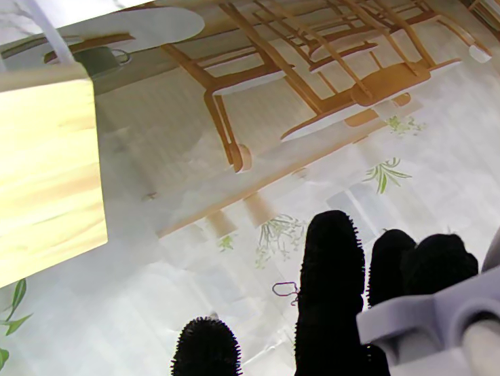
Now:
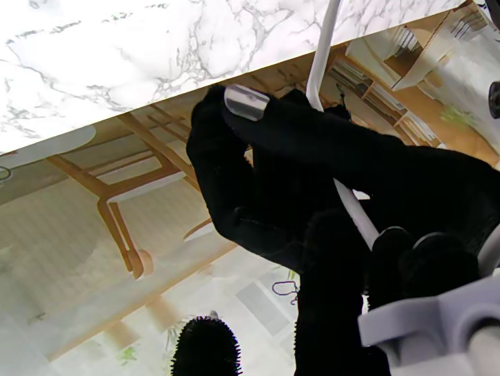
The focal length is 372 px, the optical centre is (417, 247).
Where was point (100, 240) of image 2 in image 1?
[205, 130]
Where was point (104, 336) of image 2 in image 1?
[205, 222]
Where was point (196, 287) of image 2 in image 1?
[290, 188]
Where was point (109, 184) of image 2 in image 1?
[215, 77]
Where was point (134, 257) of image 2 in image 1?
[235, 151]
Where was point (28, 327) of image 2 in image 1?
[141, 203]
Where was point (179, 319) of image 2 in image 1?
[273, 216]
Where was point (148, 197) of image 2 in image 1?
[250, 93]
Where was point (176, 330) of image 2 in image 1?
[270, 226]
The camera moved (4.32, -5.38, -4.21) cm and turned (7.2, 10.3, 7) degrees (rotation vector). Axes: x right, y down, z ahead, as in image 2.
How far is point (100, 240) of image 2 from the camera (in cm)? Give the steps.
Same point in image 1: (205, 130)
Lens distortion: small
Corrected for the turn = (205, 130) rotated by (-7.2, -10.3, -7) degrees = (102, 201)
Shift in y = 201 - 240 = -39 px
Pixels from centre = 201 - 247 = -46 px
Depth = (focal length * move down - pixels from centre * move ahead) / shift = (372 * (-5.38) - (-46) * (-4.21)) / (-39) = (-2001.36 - 193.66) / (-39) = -2195.02 / (-39) = 56.3 cm
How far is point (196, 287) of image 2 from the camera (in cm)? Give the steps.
Same point in image 1: (290, 188)
Lens distortion: small
Corrected for the turn = (290, 188) rotated by (-7.2, -10.3, -7) degrees = (207, 254)
Shift in y = 254 - 287 = -33 px
Pixels from centre = 254 - 247 = 7 px
Depth = (focal length * move down - pixels from centre * move ahead) / shift = (372 * (-5.38) - 7 * (-4.21)) / (-33) = (-2001.36 - (-29.47)) / (-33) = -1971.89 / (-33) = 59.8 cm
